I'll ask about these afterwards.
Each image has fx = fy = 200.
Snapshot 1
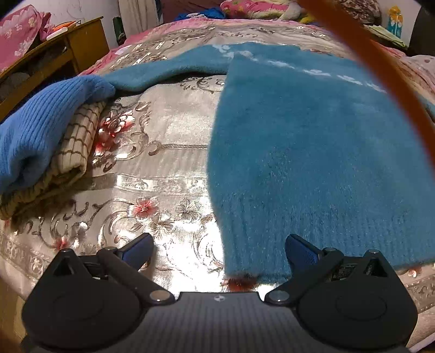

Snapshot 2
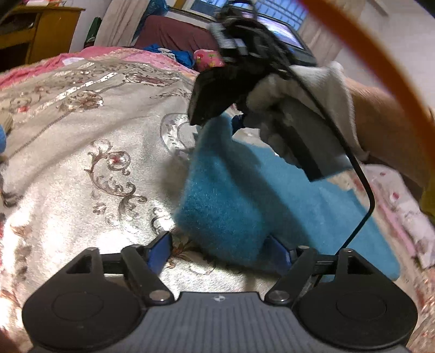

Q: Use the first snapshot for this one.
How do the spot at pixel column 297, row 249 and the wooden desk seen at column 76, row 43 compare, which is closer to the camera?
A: When the spot at pixel column 297, row 249 and the wooden desk seen at column 76, row 43 are compared by distance to the camera, the closer is the spot at pixel column 297, row 249.
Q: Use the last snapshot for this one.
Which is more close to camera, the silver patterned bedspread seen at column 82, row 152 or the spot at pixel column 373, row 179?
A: Measured from the camera, the closer of the silver patterned bedspread seen at column 82, row 152 and the spot at pixel column 373, row 179 is the silver patterned bedspread seen at column 82, row 152.
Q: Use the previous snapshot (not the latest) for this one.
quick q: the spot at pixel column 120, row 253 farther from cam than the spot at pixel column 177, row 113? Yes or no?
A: no
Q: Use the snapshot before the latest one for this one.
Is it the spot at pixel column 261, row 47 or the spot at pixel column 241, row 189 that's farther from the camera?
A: Of the spot at pixel column 261, row 47 and the spot at pixel column 241, row 189, the camera is farther from the spot at pixel column 261, row 47.
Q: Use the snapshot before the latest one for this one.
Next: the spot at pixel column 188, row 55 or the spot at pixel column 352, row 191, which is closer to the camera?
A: Between the spot at pixel column 352, row 191 and the spot at pixel column 188, row 55, the nearer to the camera turns out to be the spot at pixel column 352, row 191.
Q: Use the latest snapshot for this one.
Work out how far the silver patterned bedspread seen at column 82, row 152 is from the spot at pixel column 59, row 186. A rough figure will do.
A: The real-world distance between the silver patterned bedspread seen at column 82, row 152 and the spot at pixel column 59, row 186 is approximately 6cm.
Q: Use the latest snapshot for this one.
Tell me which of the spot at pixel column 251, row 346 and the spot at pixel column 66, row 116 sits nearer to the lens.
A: The nearer to the camera, of the spot at pixel column 251, row 346 and the spot at pixel column 66, row 116, is the spot at pixel column 251, row 346.
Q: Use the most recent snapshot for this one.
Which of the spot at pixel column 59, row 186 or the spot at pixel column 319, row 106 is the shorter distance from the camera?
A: Between the spot at pixel column 59, row 186 and the spot at pixel column 319, row 106, the one closer to the camera is the spot at pixel column 319, row 106.
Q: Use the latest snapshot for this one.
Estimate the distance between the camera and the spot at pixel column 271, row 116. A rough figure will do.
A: The spot at pixel column 271, row 116 has a depth from the camera of 16cm.
